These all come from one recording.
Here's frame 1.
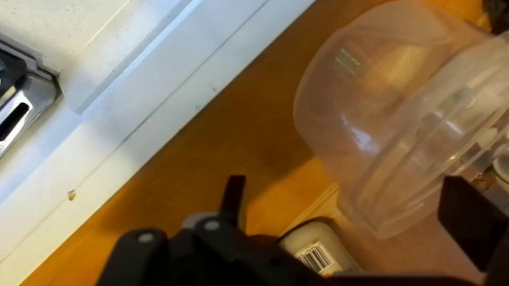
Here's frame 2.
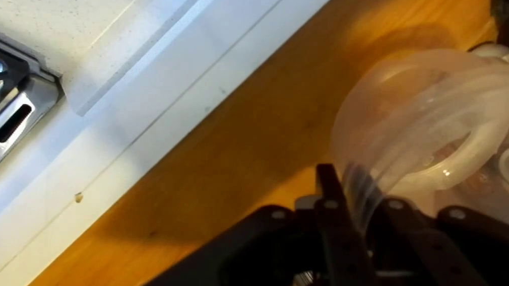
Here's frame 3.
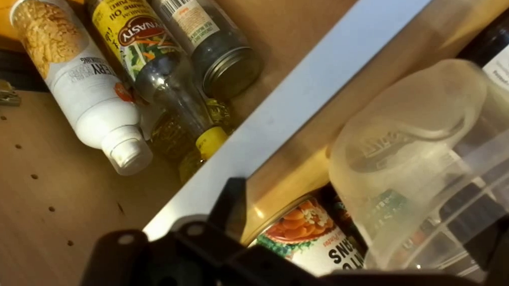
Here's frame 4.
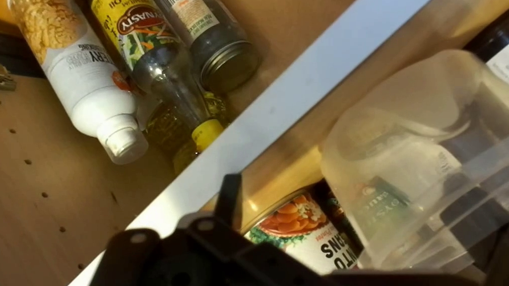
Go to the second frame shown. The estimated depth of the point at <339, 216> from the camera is 118 millimeters.
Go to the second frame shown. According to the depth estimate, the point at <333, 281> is 81 millimeters from the camera.
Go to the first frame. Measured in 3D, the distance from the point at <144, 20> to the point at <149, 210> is 569 millimeters.
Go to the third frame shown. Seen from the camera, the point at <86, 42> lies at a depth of 353 millimeters.
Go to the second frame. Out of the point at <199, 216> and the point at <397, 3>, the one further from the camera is the point at <199, 216>.
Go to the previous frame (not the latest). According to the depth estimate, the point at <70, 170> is 331 millimeters from the camera.
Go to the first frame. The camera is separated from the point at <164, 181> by 187 millimeters.
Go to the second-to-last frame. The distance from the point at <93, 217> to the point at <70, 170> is 50 millimeters.
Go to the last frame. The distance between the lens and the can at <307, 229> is 275 millimeters.
